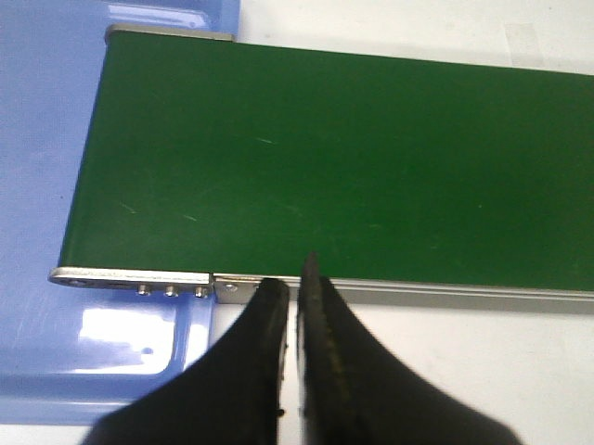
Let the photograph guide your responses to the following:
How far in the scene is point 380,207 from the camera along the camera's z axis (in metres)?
0.26

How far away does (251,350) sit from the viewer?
80 mm

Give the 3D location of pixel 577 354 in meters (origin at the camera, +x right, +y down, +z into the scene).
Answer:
(0.189, 0.103, 0.310)

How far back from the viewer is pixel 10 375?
0.876ft

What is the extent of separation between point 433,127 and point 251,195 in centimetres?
12.0

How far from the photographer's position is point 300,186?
25.7cm

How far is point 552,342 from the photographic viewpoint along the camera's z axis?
0.31 meters

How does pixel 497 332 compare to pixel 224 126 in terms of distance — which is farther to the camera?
pixel 497 332

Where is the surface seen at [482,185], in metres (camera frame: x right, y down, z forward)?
(0.109, -0.009, 0.269)

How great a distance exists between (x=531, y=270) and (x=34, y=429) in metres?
0.29

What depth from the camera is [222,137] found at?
26.3cm

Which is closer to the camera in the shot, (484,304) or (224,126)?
(224,126)

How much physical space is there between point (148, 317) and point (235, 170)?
0.11 meters

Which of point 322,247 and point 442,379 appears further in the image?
point 442,379

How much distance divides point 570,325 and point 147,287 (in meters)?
0.28

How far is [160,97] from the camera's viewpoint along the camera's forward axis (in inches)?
10.57

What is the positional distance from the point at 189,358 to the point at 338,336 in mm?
201

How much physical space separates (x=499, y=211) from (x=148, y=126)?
0.21 m

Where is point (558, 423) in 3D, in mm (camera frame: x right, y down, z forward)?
(167, 142, 293)

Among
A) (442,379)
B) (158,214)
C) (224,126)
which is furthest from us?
(442,379)

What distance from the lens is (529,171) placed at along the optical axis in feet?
0.91

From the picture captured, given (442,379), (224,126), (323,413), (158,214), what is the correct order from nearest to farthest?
(323,413)
(158,214)
(224,126)
(442,379)

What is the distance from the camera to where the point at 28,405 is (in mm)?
248
